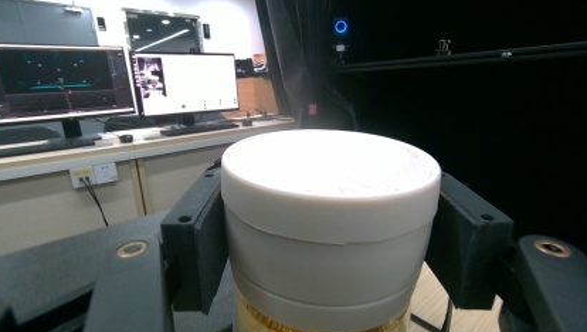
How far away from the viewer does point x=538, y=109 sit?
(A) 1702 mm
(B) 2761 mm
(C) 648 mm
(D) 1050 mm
D
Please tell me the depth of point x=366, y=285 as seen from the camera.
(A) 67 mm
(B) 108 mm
A
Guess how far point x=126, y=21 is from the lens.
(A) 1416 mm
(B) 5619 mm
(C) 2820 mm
C
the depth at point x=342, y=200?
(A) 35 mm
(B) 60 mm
B
